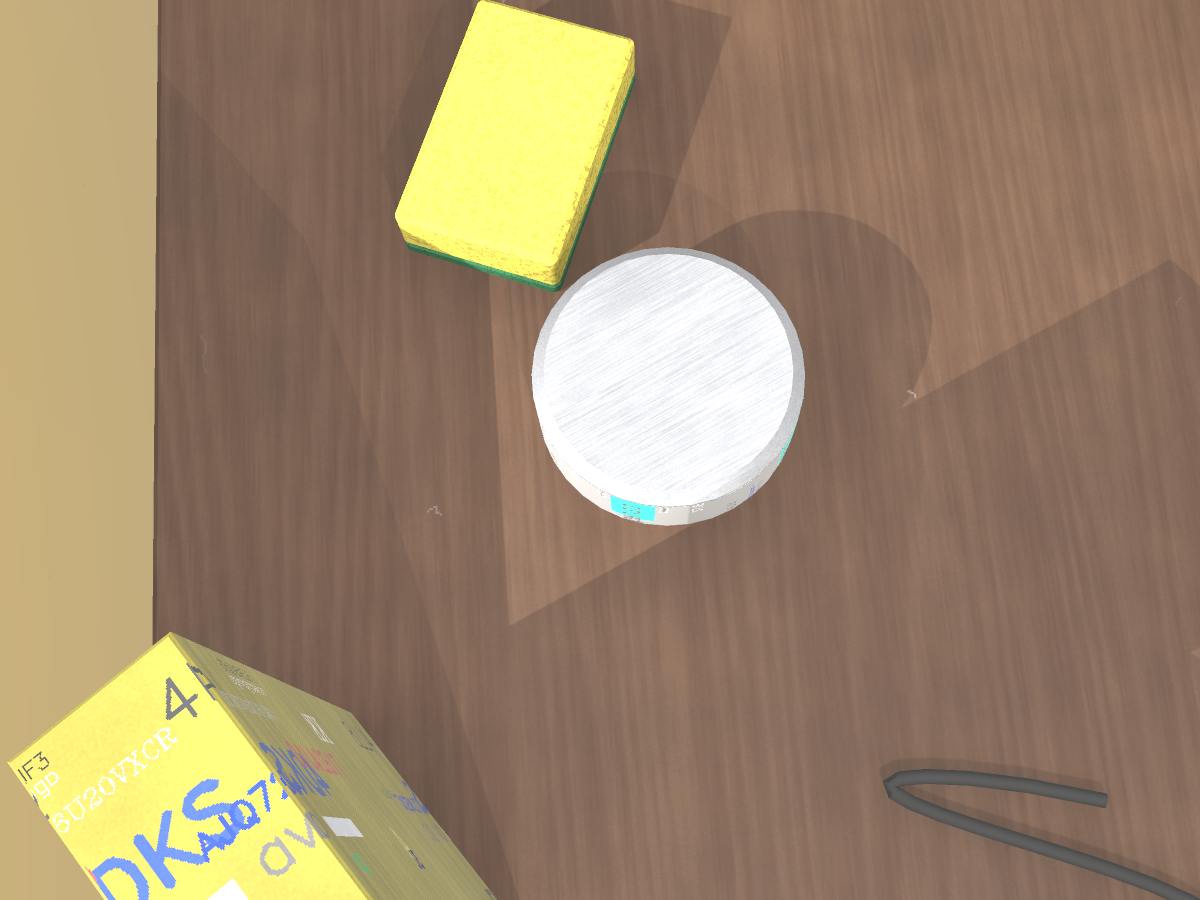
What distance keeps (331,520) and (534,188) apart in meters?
0.127

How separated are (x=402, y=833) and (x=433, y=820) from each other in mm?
79

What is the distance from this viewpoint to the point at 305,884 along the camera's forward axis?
0.879ft

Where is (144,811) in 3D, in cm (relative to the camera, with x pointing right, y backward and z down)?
(-8.6, -27.3, 6.8)

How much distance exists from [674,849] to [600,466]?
11.9cm

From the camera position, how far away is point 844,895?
435 mm

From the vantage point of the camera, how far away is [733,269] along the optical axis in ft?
1.487

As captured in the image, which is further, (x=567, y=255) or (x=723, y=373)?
(x=567, y=255)

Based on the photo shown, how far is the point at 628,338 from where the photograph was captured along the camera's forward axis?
0.447 m

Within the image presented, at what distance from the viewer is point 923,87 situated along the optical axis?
506 millimetres

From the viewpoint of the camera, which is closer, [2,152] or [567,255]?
[567,255]

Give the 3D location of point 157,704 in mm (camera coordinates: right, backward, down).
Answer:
(-85, -278, 49)

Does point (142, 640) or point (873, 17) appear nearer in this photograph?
point (873, 17)

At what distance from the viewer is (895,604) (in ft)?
1.501

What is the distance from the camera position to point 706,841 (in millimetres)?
440

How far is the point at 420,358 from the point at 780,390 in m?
0.125

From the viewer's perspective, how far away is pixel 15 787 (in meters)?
0.595
